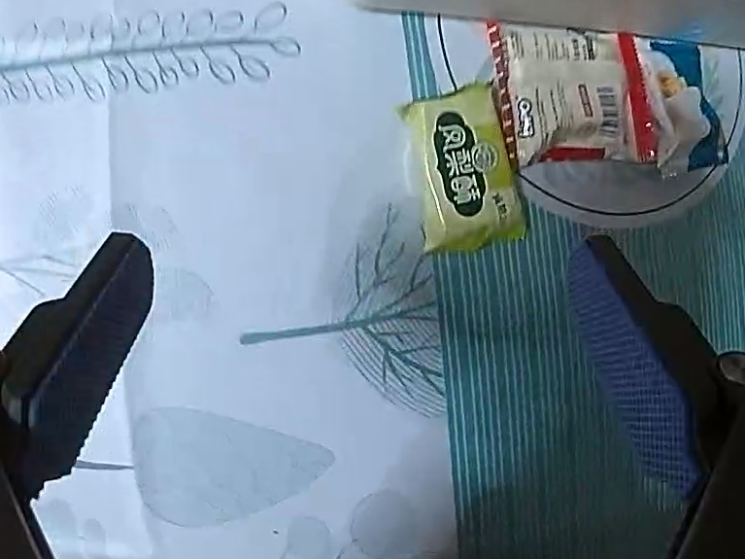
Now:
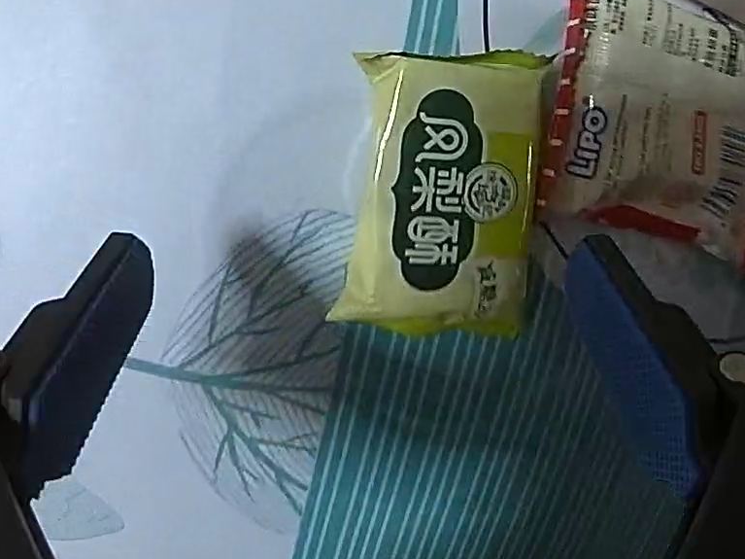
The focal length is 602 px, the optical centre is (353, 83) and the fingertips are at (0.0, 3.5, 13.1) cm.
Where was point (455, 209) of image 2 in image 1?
[470, 170]
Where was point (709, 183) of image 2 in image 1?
[599, 119]
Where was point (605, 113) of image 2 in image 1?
[529, 100]
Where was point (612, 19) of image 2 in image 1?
[517, 52]
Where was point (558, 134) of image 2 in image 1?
[508, 118]
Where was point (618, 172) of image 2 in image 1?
[546, 128]
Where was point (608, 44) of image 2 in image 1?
[519, 65]
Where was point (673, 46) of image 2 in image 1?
[554, 55]
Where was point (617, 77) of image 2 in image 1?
[529, 80]
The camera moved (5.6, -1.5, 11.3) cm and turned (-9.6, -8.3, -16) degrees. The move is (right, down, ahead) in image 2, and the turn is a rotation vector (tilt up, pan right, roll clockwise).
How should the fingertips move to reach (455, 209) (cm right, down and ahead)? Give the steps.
In image 1: (470, 170)
Lens distortion: small
Without the rotation = (470, 170) rotated by (9.6, 8.3, 16) degrees = (545, 113)
Disparity in y = 113 - 209 = -96 px
Pixels from centre = 113 - 83 = 30 px
Depth = (focal length × move down - pixels from centre × move ahead) / disparity = (602 × (-1.5) - 30 × 11.3) / (-96) = (-903 - 339) / (-96) = -1242 / (-96) = 12.9 cm
Right of the camera = (x - centre x) × depth / focal length = (455 - 353) × 12.9 / 602 = 2.2 cm
Down from the camera = (y - centre y) × depth / focal length = (209 - 83) × 12.9 / 602 = 2.7 cm
From the fingertips = (right, down, depth) - fingertips = (2.2, 2.7, 12.9) - (0.0, 3.5, 13.1) = (2.2, -0.8, -0.2) cm
Between the fingers? maybe
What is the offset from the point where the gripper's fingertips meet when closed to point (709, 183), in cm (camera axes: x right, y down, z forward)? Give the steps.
In image 1: (599, 119)
Lens distortion: large, but it mostly cancels out here
Without the rotation = (599, 119) rotated by (9.6, 8.3, 16) degrees = (698, 102)
Disparity in y = 102 - 183 = -81 px
Pixels from centre = 102 - 83 = 19 px
Depth = (focal length × move down - pixels from centre × move ahead) / disparity = (602 × (-1.5) - 19 × 11.3) / (-81) = (-903 - 214.7) / (-81) = -1117.7 / (-81) = 13.8 cm
Right of the camera ≈ 9.5 cm
Down from the camera ≈ 2.6 cm
From the fingertips = (right, down, depth) - fingertips = (9.5, 2.6, 13.8) - (0.0, 3.5, 13.1) = (9.5, -0.9, 0.7) cm
Between the fingers? no
